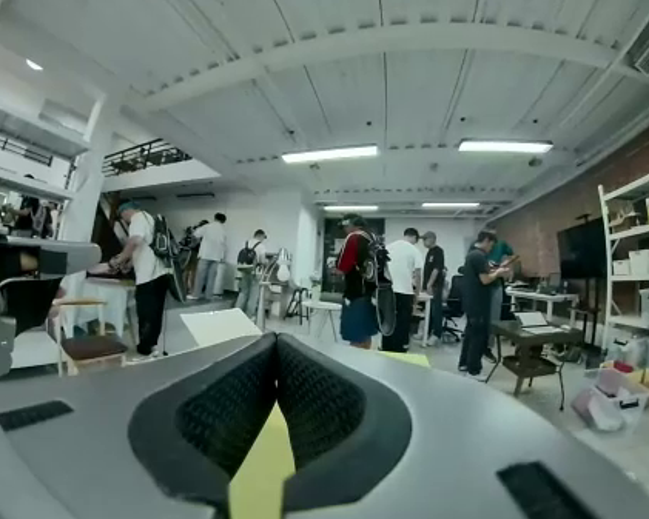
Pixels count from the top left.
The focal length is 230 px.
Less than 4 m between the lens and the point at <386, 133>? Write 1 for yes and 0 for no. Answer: 1
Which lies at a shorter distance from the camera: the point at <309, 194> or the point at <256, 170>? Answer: The point at <256, 170>.
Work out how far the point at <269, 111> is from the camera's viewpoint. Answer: ~2.37 m.
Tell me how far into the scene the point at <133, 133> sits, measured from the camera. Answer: ~4.55 m.
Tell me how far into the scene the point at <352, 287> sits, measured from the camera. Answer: ~2.20 m.
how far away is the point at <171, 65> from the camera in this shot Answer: ~1.45 m.
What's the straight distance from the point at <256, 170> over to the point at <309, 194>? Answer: ~1.46 m.
